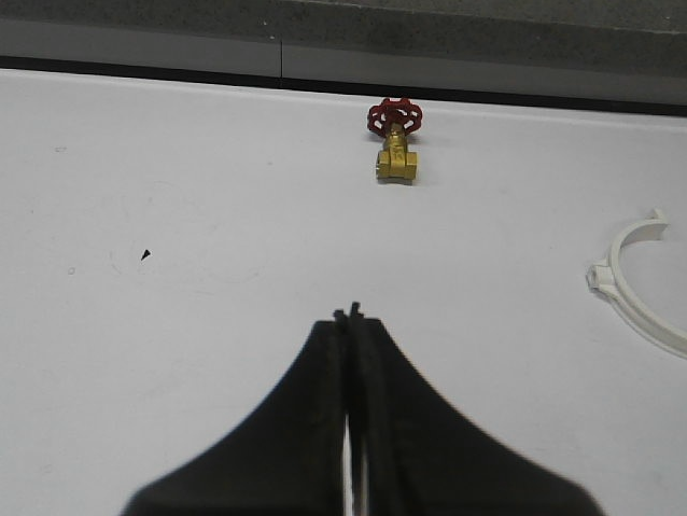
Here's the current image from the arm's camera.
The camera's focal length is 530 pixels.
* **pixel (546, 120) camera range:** 544 mm
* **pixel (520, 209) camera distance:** 460 mm
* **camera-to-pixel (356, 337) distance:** 114 mm
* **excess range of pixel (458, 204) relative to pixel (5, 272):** 78 mm
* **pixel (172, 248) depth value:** 406 mm
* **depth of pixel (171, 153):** 473 mm
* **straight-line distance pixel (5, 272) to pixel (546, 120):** 503 mm
